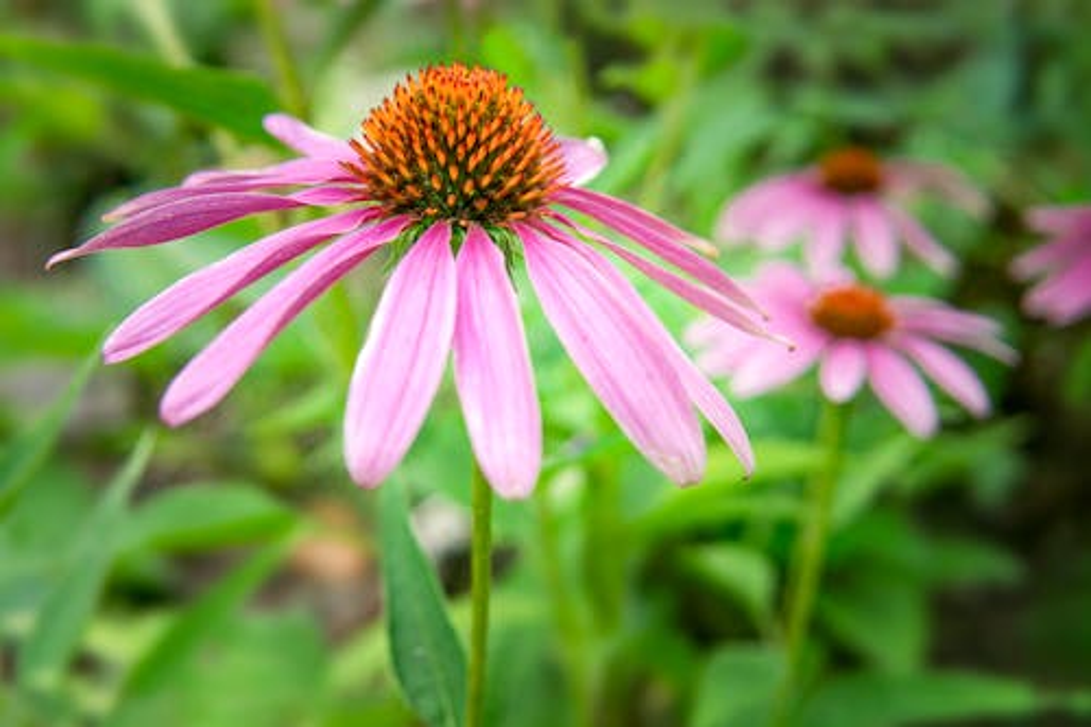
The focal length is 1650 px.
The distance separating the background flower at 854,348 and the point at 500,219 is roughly 11 cm.
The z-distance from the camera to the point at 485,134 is 28 cm.
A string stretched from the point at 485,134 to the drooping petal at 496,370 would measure 7 cm.
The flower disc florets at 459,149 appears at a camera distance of 28 cm.
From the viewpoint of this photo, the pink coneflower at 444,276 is 25 cm away.
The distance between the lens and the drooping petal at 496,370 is 23 cm.
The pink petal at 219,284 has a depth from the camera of 25 cm.
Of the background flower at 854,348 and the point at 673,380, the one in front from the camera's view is the point at 673,380.
